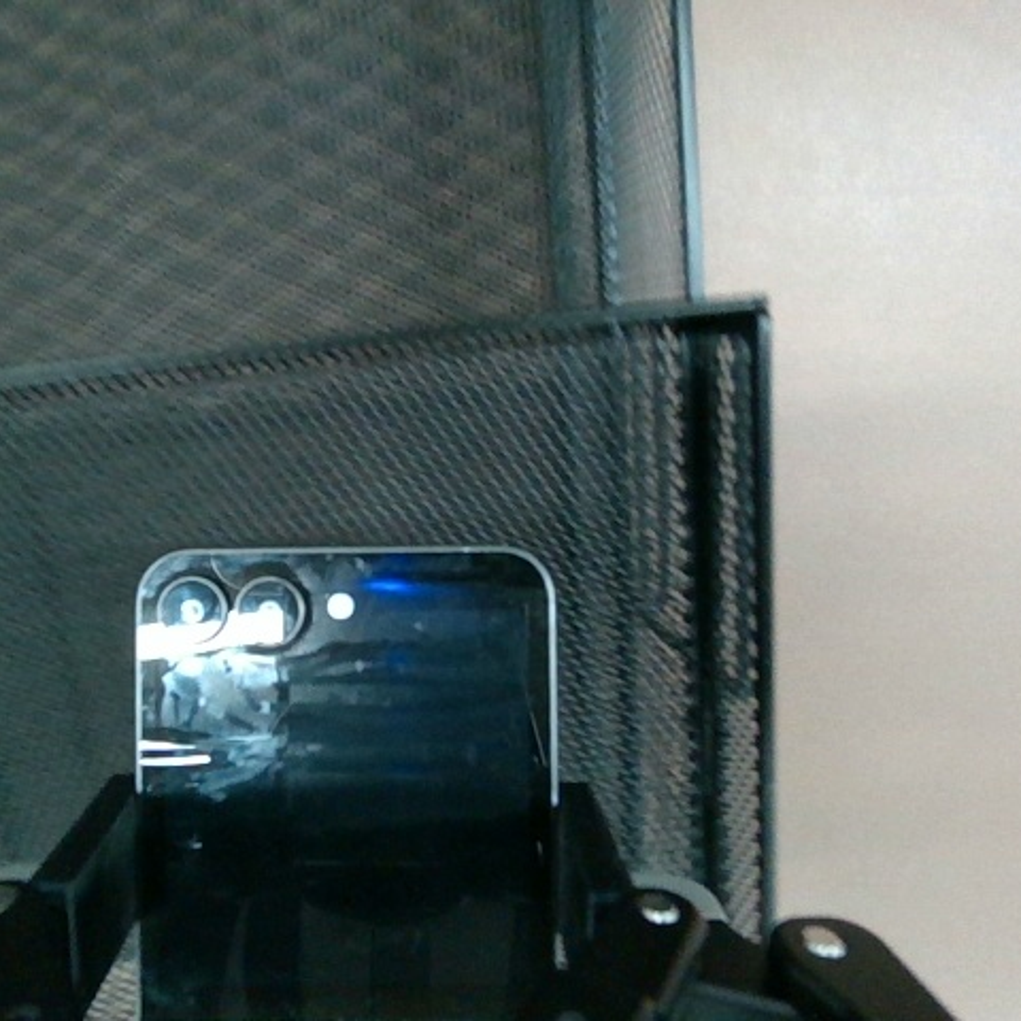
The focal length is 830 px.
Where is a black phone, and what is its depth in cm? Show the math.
Pixel: (347, 707)
Edge pixels: (139, 787), (556, 782)
Size in pixels = sqrt((556 - 139)^2 + (787 - 782)^2) = 417 px
True size ≈ 7.3 cm
Depth = focal length * true size / size in pixels = 830 * 7.3 / 417 = 14.5 cm
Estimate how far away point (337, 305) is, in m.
0.292
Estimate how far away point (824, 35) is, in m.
0.284
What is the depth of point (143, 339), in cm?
29.0
